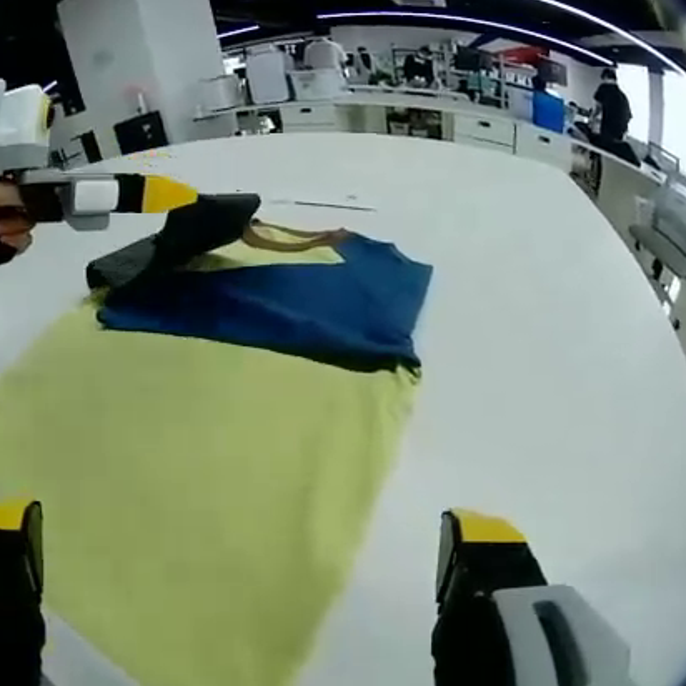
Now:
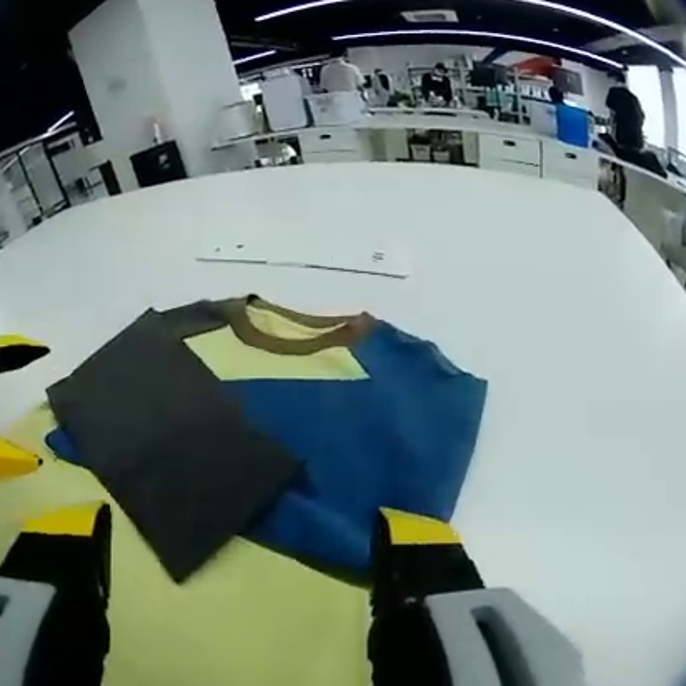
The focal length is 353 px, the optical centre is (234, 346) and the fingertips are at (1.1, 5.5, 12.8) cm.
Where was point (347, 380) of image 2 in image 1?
[329, 263]
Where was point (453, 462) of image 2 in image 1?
[406, 305]
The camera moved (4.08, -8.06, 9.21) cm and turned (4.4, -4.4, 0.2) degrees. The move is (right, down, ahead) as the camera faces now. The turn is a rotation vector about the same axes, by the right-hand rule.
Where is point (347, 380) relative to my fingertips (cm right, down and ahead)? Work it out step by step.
In image 1: (329, 263)
Lens distortion: too large to triangulate
Depth by eye ≈ 23.9 cm
Right of the camera ≈ 8.0 cm
Down from the camera ≈ 2.4 cm
Offset = (right, down, depth) - fingertips = (8.0, 2.4, 23.9) - (1.1, 5.5, 12.8) = (6.9, -3.1, 11.1) cm
Would the fingertips close on that exact spot? no
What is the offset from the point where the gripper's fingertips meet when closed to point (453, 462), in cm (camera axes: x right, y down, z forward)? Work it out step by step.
In image 1: (406, 305)
Lens distortion: too large to triangulate
Depth by eye ≈ 16.2 cm
Right of the camera ≈ 12.3 cm
Down from the camera ≈ 6.5 cm
Offset = (right, down, depth) - fingertips = (12.3, 6.5, 16.2) - (1.1, 5.5, 12.8) = (11.2, 1.0, 3.4) cm
Would the fingertips close on that exact spot? no
